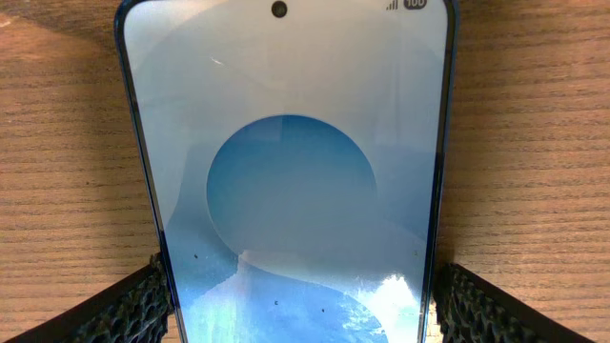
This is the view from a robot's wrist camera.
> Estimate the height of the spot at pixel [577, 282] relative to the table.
It's 0.0 centimetres up.
